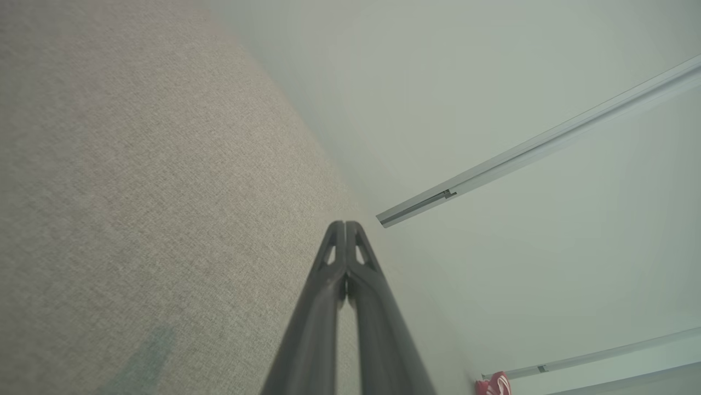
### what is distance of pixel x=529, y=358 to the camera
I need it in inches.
Roughly 46.6 inches from the viewpoint.

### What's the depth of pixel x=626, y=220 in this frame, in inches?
I'd say 31.7 inches.

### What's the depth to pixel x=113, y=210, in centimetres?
Depth: 14.7 centimetres.

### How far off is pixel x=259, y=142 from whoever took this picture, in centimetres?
It's about 29.6 centimetres away.

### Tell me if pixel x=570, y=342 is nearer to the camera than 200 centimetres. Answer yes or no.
Yes.

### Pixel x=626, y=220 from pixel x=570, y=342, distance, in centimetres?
The distance is about 61.5 centimetres.

